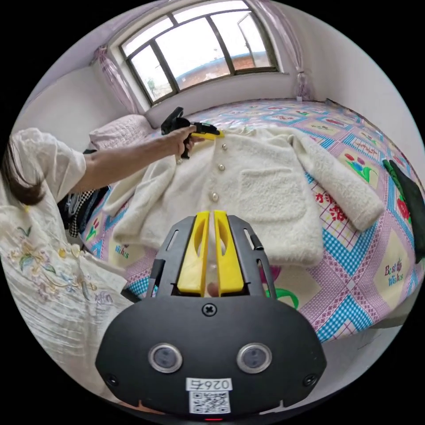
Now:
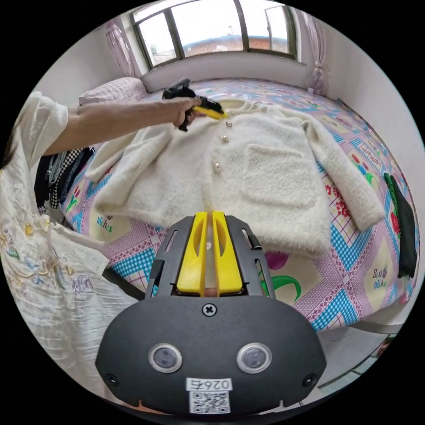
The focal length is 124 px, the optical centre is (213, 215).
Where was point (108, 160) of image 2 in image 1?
[122, 197]
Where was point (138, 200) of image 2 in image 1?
[149, 231]
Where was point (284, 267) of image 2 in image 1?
[277, 280]
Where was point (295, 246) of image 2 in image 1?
[282, 259]
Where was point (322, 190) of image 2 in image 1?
[312, 199]
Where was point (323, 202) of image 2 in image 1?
[313, 211]
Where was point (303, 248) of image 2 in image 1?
[290, 259]
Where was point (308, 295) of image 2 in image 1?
[307, 307]
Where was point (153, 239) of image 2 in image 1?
hidden
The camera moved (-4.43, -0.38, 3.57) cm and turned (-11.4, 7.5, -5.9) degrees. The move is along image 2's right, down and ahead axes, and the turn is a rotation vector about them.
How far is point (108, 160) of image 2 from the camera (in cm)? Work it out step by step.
In image 1: (122, 197)
Lens distortion: too large to triangulate
Depth ~ 34.9 cm
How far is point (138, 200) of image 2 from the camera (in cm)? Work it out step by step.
In image 1: (149, 231)
Lens distortion: too large to triangulate
Depth ~ 24.6 cm
